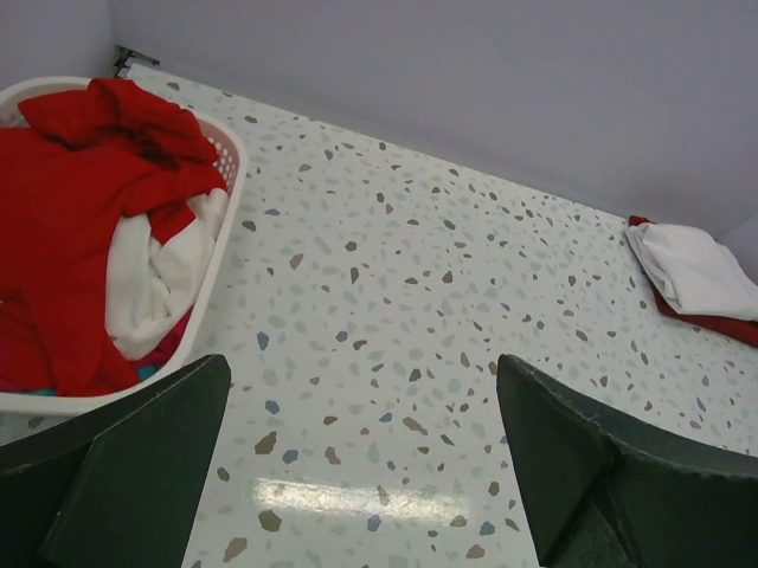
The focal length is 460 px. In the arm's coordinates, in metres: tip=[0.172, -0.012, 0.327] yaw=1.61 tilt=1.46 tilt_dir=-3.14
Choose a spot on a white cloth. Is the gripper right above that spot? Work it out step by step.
White cloth: pixel (154, 283)
Spot straight below the gripper: (252, 518)
Offset right in the picture ≈ -0.117 m
Offset up in the picture ≈ 0.165 m
Picture right, in the arm's axes = (cos(yaw), sin(yaw)) = (cos(1.61), sin(1.61)) = (-0.039, 0.999)
Picture up, in the arm's axes = (-sin(yaw), cos(yaw)) = (-0.999, -0.039)
Move = offset right × picture right + offset up × picture up = -0.117 × (-0.039, 0.999) + 0.165 × (-0.999, -0.039) = (-0.160, -0.123) m
Goal = tip + move = (0.172, -0.012) + (-0.160, -0.123) = (0.012, -0.135) m
Distance to move = √((-0.160)² + (-0.123)²) = 0.202 m
Lined up (within 0.02 m)? 0.202 ≥ 0.02, so no
